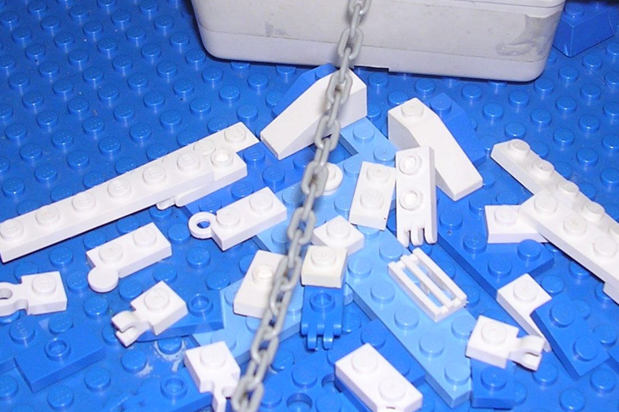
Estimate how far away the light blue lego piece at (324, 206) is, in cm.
27.2
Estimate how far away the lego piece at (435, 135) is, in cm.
28.2
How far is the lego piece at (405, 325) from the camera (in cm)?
25.3
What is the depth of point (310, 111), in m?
0.281
